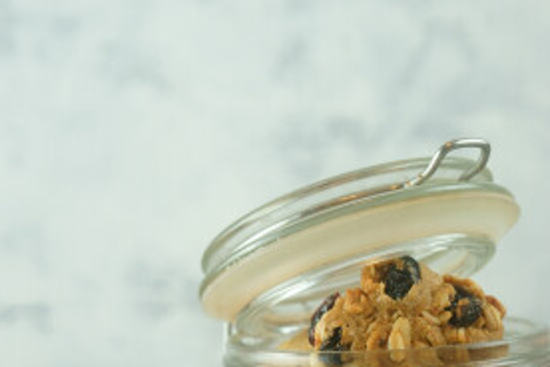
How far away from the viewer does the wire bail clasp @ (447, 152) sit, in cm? The wire bail clasp @ (447, 152) sits 54.5 centimetres from the camera.
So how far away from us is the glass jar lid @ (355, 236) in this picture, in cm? The z-distance from the camera to the glass jar lid @ (355, 236) is 54.5 centimetres.
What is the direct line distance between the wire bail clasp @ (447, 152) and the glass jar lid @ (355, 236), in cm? Straight-line distance, the wire bail clasp @ (447, 152) to the glass jar lid @ (355, 236): 4.0 centimetres.
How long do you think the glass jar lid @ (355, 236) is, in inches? Judging from the image, the glass jar lid @ (355, 236) is about 4.1 inches long.
